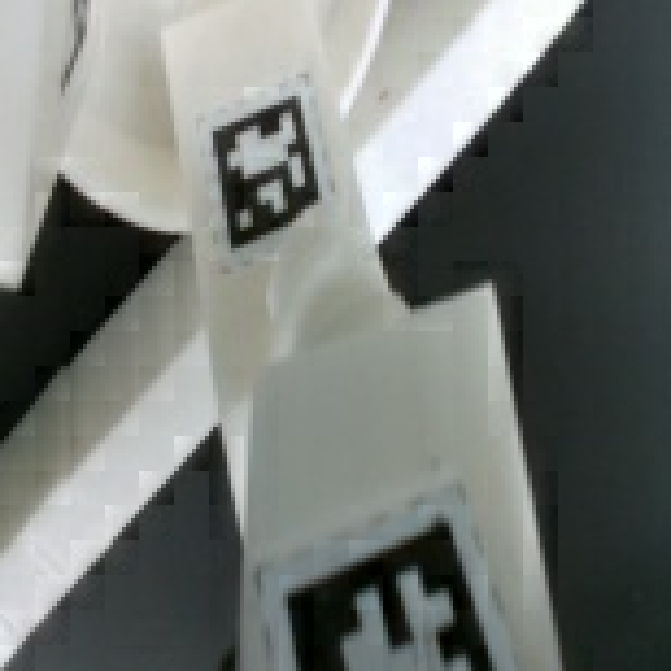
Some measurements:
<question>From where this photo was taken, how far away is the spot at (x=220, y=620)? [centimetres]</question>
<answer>29.0 cm.</answer>
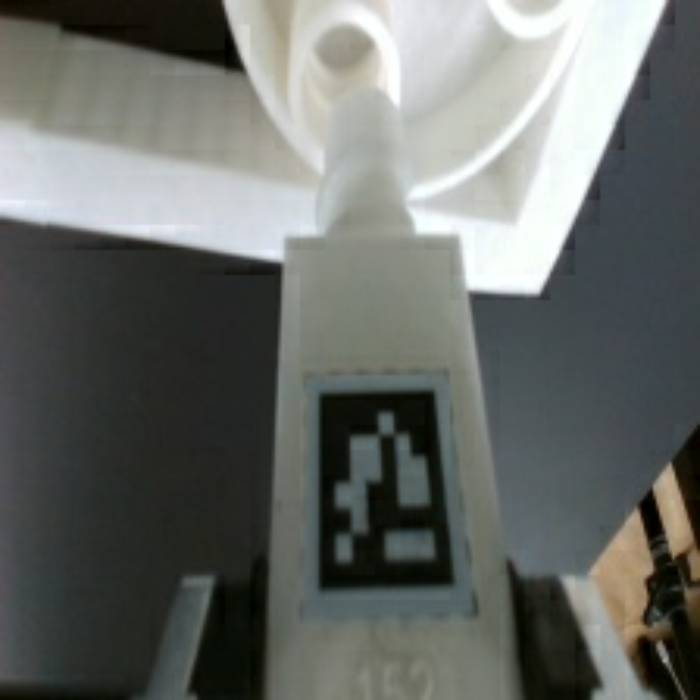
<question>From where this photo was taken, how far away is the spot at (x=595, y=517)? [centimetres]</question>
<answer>33.6 cm.</answer>
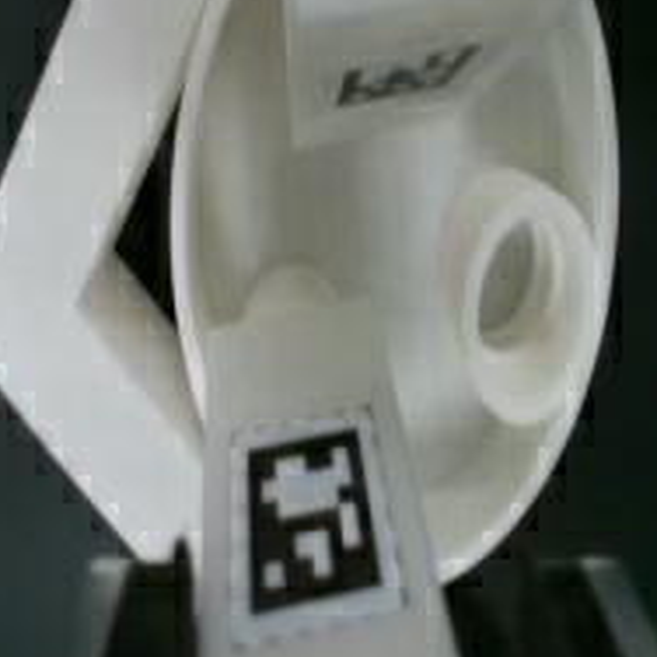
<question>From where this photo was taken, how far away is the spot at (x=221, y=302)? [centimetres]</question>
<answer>13.9 cm.</answer>
